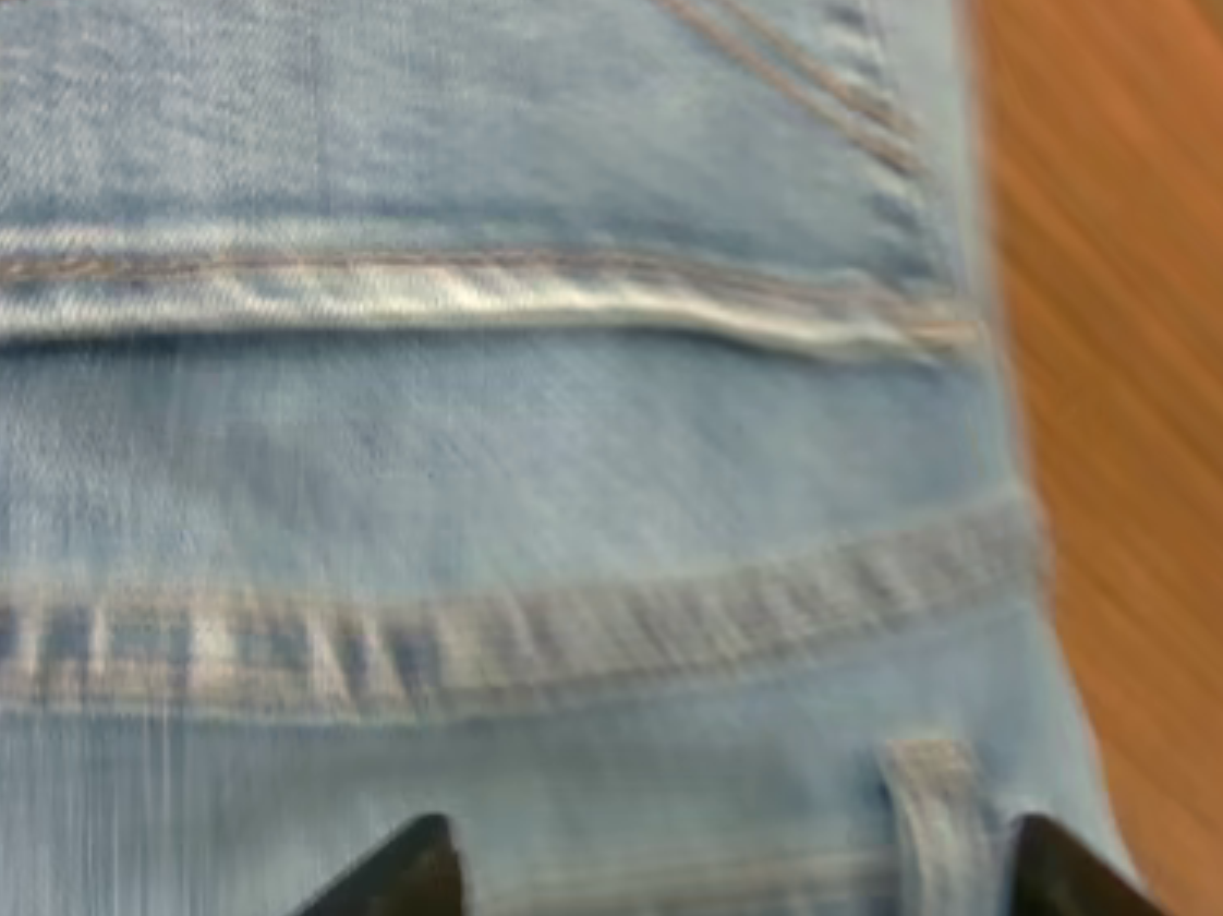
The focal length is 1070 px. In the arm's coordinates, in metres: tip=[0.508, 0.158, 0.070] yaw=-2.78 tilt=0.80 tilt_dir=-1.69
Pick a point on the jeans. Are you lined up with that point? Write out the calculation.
Jeans: at (361, 436)
Where the gripper would land, going straight down: (518, 814)
Gap right in the image: about -0.029 m
Gap up in the image: about 0.057 m
Image right, in the arm's axes = (cos(yaw), sin(yaw)) = (cos(-2.78), sin(-2.78)) = (-0.935, -0.354)
Image up, in the arm's axes = (-sin(yaw), cos(yaw)) = (0.354, -0.935)
Move = gap right * image right + gap up * image up = -0.029 * (-0.935, -0.354) + 0.057 * (0.354, -0.935) = (0.047, -0.043) m
Goal = tip + move = (0.508, 0.158) + (0.047, -0.043) = (0.555, 0.115) m
Distance to move = sqrt(0.047^2 + (-0.043)^2) = 0.064 m
Lined up (within 0.02 m)? 0.064 >= 0.02, so no
